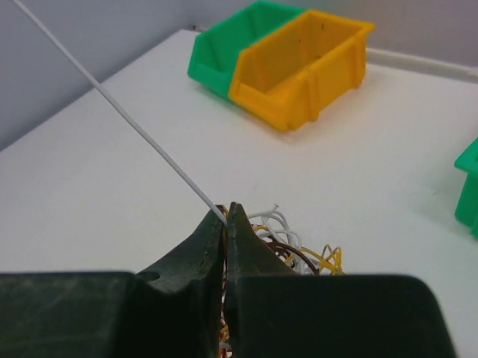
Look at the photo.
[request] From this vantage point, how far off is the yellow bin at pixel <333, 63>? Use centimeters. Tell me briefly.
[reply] The yellow bin at pixel <333, 63> lies at roughly 43.9 cm from the camera.
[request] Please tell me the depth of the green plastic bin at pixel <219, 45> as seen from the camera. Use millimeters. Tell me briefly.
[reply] The z-distance from the camera to the green plastic bin at pixel <219, 45> is 588 mm.
